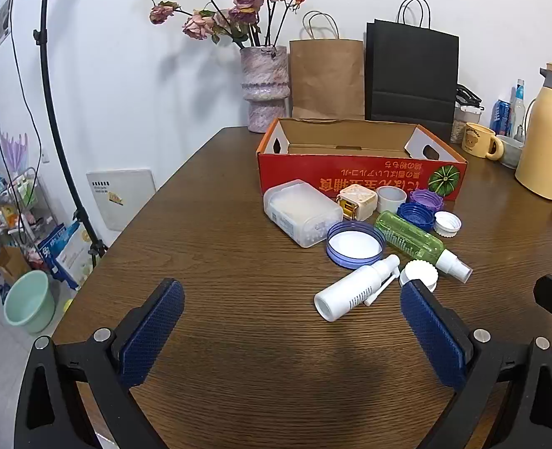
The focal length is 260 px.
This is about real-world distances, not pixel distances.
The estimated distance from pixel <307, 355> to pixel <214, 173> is 377 mm.
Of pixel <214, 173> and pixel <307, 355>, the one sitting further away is pixel <214, 173>.
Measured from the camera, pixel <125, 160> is 890 mm away.
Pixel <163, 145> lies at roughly 836 mm from the camera.
